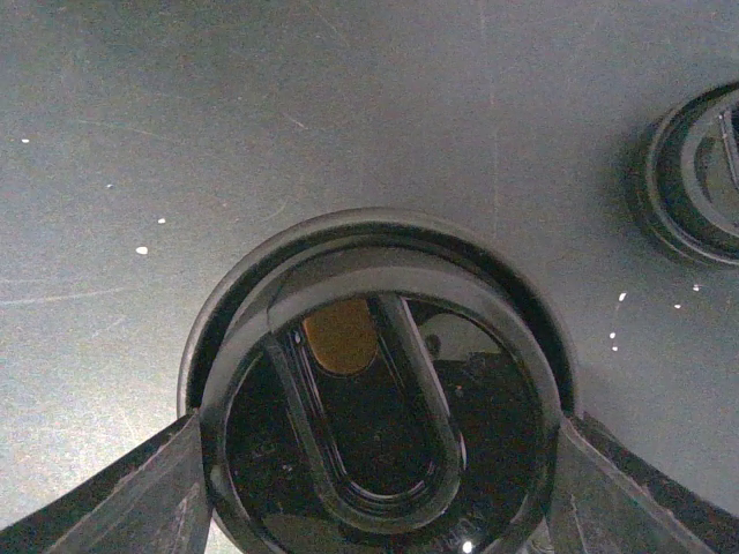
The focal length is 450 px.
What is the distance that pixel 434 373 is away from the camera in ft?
0.307

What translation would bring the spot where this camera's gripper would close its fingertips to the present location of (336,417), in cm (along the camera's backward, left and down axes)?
(-0.2, 0.9, -0.3)

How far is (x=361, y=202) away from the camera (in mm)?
229

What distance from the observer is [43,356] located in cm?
22.0

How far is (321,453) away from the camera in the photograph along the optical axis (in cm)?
9.6

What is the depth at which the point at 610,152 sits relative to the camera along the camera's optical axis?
0.236m

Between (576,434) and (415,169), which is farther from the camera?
(415,169)

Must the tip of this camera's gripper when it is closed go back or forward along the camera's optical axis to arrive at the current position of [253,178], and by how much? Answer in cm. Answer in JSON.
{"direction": "forward", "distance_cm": 13.2}

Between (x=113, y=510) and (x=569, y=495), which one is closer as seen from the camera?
(x=113, y=510)

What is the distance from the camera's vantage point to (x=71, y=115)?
0.736 feet

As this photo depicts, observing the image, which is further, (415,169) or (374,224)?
(415,169)

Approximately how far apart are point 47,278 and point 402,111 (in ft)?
0.643

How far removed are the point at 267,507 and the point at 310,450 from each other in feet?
0.051

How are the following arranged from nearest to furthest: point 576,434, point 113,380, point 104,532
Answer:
1. point 104,532
2. point 576,434
3. point 113,380

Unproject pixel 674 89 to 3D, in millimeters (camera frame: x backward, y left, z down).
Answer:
(-238, -165, -101)

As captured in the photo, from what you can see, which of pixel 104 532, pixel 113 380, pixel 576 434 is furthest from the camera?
pixel 113 380

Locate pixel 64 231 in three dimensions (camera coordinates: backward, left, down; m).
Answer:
(-0.222, 0.149, -0.023)

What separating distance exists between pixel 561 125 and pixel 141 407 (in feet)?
0.845

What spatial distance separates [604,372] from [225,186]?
216 mm

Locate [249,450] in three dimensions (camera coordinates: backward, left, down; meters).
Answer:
(-0.094, 0.024, 0.036)

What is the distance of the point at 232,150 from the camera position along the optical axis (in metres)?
0.227

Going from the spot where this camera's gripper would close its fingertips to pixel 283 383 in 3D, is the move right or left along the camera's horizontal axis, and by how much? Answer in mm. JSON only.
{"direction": "left", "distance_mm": 19}

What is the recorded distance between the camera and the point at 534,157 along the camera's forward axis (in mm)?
234

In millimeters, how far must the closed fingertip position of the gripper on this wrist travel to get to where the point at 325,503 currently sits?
19

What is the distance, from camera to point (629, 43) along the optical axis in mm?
238

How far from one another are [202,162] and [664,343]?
0.255 metres
